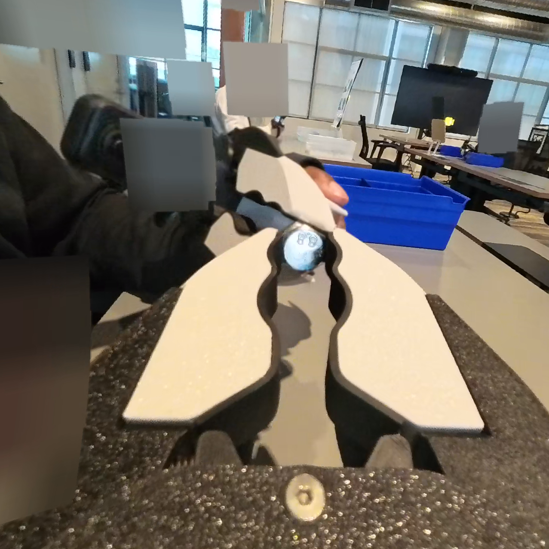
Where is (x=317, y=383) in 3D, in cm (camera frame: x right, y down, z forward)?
(3.8, 9.0, 29.6)

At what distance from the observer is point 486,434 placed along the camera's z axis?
59 millimetres

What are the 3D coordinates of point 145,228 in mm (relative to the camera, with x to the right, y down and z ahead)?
(-131, -50, 370)

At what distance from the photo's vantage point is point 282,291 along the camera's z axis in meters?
0.43

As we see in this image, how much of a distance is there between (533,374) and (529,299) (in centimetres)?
19.4

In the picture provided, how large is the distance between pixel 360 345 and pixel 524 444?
33mm

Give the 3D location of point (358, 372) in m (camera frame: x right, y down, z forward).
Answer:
(0.018, 0.020, 0.071)

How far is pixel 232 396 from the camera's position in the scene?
0.225 ft

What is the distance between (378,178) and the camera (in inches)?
29.59

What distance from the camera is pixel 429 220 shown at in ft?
1.91

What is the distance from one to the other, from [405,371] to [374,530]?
31 mm

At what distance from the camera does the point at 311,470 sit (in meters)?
0.05

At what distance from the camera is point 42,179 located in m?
0.36

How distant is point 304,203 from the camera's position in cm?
16.5

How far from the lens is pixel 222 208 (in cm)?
22.6
